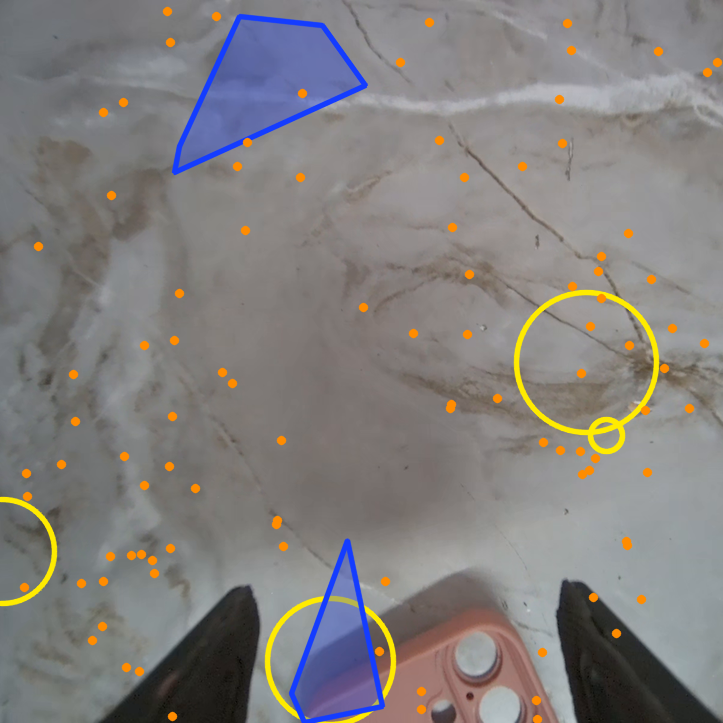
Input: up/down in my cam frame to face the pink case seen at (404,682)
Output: down
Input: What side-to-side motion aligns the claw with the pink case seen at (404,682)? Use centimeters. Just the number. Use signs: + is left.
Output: 0.1
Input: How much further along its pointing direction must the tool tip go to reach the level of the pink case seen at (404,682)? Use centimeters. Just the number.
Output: 1.4
